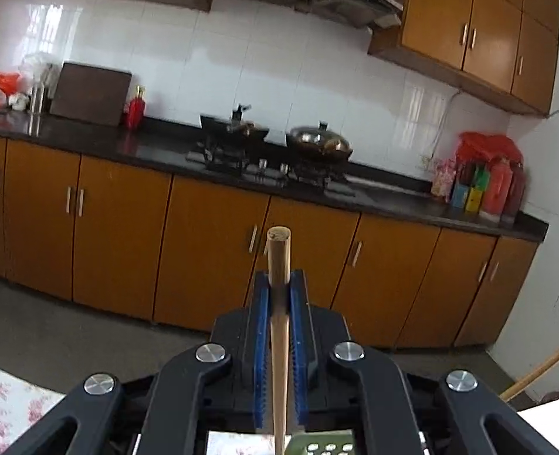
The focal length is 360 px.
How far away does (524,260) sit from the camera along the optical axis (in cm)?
164.0

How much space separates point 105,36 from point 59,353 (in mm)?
1514

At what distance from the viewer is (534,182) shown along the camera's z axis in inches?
68.04

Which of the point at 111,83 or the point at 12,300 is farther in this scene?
the point at 111,83

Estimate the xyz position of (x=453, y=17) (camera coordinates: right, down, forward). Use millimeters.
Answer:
(843, -983, 1374)

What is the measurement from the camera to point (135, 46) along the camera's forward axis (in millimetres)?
1564

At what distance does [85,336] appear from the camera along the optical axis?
1289mm

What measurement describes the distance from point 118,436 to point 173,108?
5.964 feet

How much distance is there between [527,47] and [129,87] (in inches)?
85.12

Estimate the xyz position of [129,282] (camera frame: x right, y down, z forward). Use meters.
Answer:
(-0.606, 0.234, 1.379)

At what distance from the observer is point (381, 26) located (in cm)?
152.5

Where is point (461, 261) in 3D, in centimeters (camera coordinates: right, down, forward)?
(85.7, 17.7, 156.1)

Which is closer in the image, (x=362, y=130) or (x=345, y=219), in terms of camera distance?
(x=345, y=219)

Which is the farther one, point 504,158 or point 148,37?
point 504,158

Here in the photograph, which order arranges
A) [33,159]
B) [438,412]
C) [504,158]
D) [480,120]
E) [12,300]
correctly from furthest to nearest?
1. [480,120]
2. [504,158]
3. [12,300]
4. [33,159]
5. [438,412]

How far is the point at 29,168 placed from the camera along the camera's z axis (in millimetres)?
1163

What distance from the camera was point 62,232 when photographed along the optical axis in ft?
4.16

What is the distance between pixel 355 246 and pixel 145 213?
32.84 inches

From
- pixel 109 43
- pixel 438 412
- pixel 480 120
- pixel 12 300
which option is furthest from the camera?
pixel 480 120

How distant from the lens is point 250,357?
0.08m

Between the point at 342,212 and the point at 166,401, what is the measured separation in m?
1.36

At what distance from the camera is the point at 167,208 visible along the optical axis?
129.7cm

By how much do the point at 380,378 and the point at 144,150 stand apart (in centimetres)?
141.5
